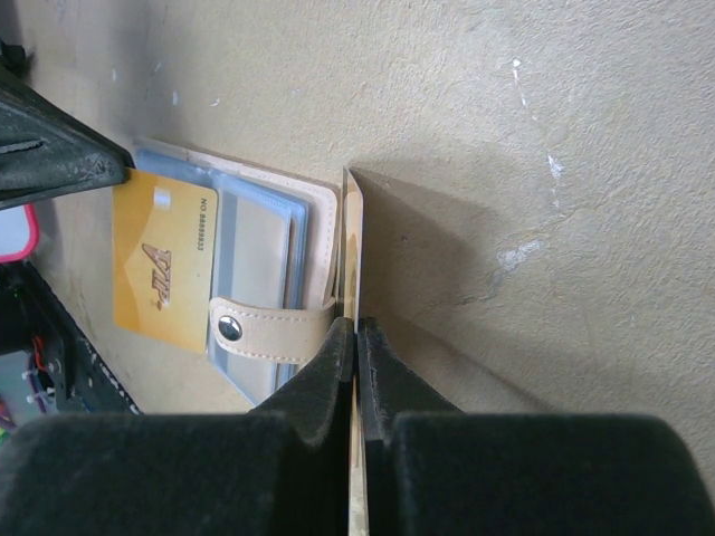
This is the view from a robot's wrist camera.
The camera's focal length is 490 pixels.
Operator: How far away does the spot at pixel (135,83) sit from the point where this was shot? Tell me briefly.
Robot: About 10.4in from the camera.
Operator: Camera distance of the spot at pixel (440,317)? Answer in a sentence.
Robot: It's 6.0in away.
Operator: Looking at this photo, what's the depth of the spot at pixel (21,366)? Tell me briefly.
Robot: Looks like 22.9in.
